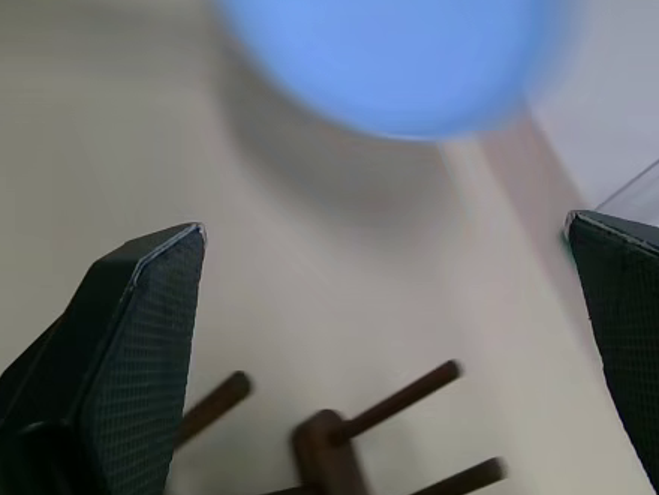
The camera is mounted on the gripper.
Seen from the camera, the spot at pixel (238, 389) lies at a depth of 6.8 inches.
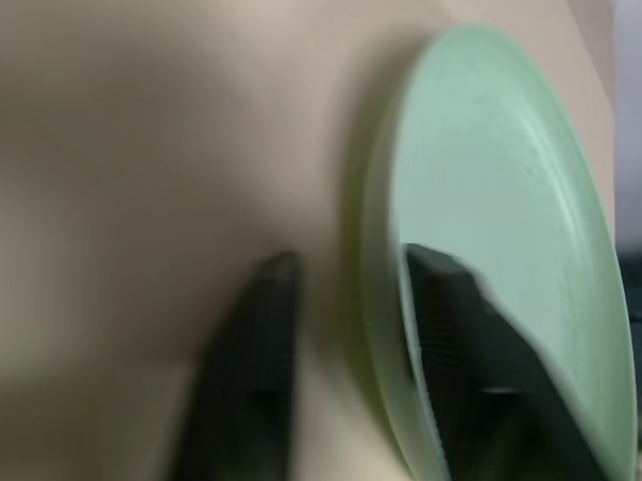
Seen from the camera, the spot at pixel (497, 165) lies at a depth of 7.2 inches.
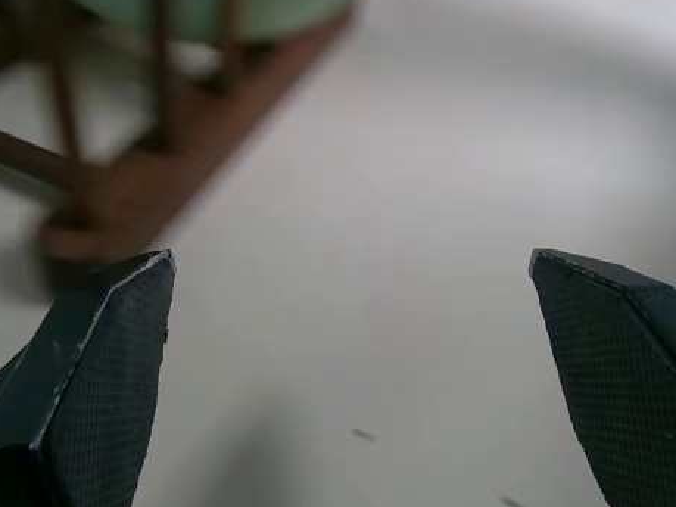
Seen from the camera, the spot at pixel (103, 335) lies at a depth of 2.7 inches.
